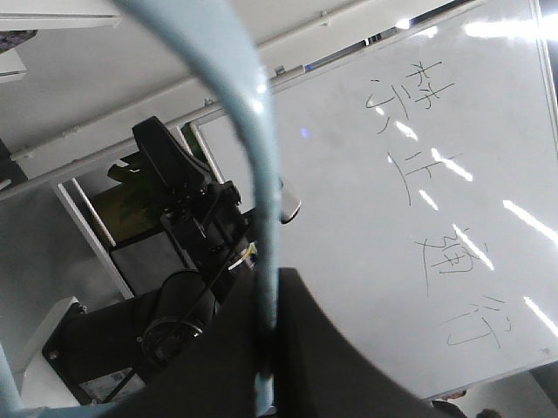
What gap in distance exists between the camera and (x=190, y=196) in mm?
391

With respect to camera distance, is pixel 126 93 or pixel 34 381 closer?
pixel 34 381

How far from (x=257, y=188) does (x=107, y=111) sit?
1.43 m

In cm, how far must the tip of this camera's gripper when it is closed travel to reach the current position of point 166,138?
29.6

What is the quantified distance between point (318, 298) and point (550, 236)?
655mm

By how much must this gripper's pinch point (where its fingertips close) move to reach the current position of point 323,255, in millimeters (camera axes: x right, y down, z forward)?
(152, 155, 1096)

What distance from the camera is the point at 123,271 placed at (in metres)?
1.25

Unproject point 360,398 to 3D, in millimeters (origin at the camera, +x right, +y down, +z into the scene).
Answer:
(13, 30, 63)

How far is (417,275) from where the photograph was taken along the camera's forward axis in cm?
123.2

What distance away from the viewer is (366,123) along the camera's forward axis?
1096 mm

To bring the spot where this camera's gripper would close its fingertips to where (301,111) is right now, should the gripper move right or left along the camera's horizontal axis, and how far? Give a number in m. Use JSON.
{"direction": "right", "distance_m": 0.081}

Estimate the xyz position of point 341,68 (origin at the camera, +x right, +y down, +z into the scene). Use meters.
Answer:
(0.176, -0.299, 1.054)

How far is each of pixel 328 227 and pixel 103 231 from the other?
69.6 centimetres

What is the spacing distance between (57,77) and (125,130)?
9.97 inches

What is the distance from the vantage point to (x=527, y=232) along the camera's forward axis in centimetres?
118.0

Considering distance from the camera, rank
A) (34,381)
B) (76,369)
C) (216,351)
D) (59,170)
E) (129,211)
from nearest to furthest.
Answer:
(216,351)
(34,381)
(76,369)
(59,170)
(129,211)

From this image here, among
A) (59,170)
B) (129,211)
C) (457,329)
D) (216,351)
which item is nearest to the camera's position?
(216,351)

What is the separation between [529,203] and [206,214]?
1069 mm

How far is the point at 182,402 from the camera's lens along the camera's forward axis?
6.0 cm

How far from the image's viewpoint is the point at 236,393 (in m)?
0.06

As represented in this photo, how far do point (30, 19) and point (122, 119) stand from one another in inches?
27.52

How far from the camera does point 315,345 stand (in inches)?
3.13

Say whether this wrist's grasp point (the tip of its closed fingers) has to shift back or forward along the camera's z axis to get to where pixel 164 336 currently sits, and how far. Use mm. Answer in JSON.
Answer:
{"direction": "forward", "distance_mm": 282}

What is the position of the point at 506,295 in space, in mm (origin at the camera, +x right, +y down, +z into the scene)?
(679, 302, 1244)

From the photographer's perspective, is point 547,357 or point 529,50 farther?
point 547,357

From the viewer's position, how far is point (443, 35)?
102.4cm

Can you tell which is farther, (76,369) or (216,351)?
(76,369)
